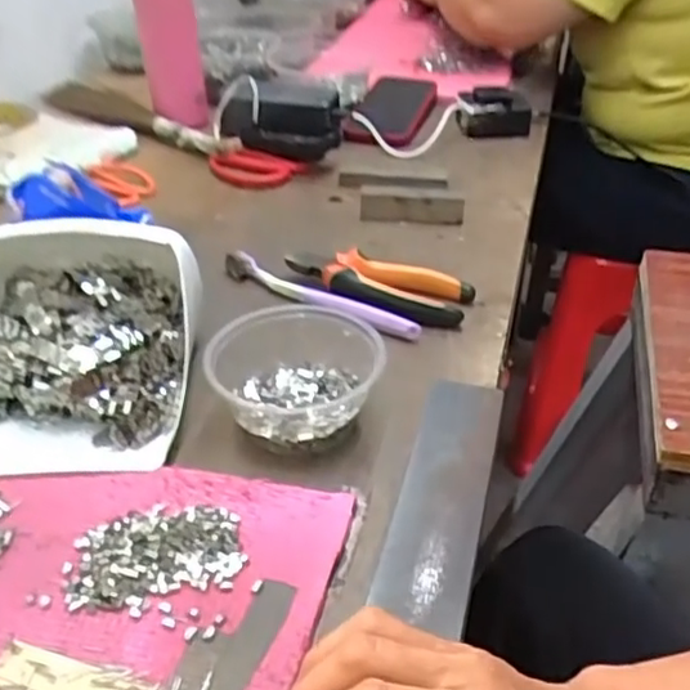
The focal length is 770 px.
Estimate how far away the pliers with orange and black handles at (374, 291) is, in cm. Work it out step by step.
Opposite edges: (285, 259), (462, 322)
Physical size ≈ 14.8 cm
Size in the image = √((462 − 285)² + (322 − 259)²) = 188 px
Distance = focal length × physical size / size in the image = 770 × 14.8 / 188 = 60.6 cm
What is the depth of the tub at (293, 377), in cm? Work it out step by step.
Opposite edges: (201, 362), (386, 362)
Physical size ≈ 11.7 cm
Size in the image = 386 − 201 = 185 px
Distance = focal length × physical size / size in the image = 770 × 11.7 / 185 = 48.7 cm
